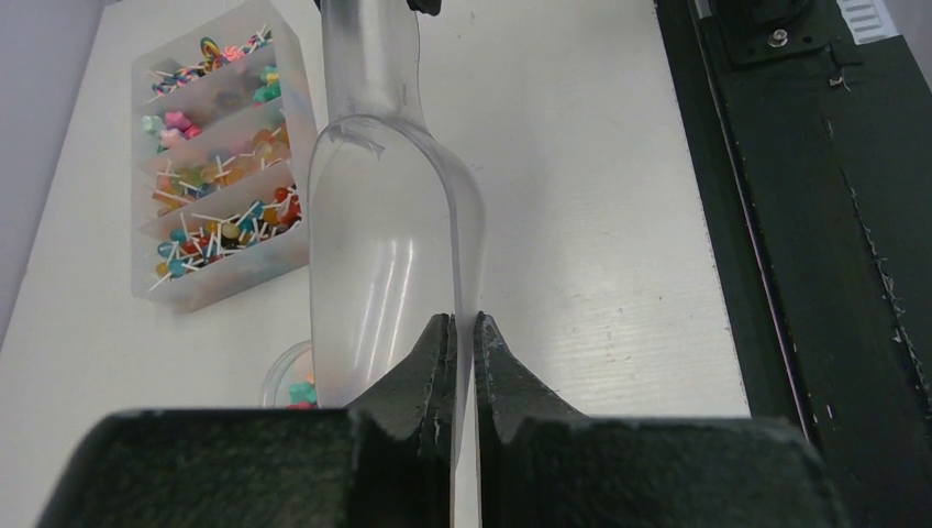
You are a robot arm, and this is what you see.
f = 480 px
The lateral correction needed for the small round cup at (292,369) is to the left.
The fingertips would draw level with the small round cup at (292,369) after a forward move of 108 millimetres.
